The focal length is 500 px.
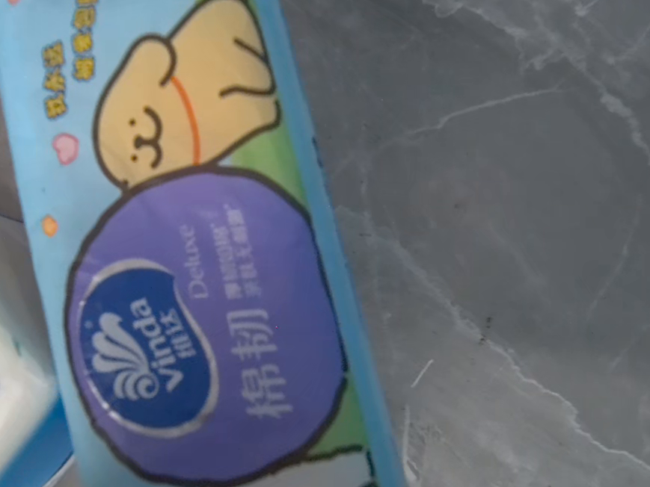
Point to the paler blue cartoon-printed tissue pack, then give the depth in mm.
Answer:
(221, 350), 81 mm

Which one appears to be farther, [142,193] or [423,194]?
[423,194]

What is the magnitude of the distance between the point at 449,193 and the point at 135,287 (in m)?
0.138

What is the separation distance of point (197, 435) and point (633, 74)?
0.645ft

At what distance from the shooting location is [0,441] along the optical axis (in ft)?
0.283

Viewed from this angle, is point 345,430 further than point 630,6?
No

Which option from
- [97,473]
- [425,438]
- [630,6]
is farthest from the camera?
[630,6]

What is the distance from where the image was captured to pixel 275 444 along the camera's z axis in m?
0.081

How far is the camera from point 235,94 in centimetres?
8.5

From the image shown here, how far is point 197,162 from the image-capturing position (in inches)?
3.28

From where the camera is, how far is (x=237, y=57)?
0.086 m

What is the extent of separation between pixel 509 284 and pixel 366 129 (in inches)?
2.83

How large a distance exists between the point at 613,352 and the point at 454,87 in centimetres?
10.3

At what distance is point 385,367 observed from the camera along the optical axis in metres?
0.185

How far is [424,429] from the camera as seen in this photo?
185 millimetres

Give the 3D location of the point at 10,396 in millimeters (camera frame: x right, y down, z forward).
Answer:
(-61, 28, 86)

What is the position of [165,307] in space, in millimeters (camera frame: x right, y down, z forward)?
(-27, 10, 81)

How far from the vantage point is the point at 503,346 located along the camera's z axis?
0.191m
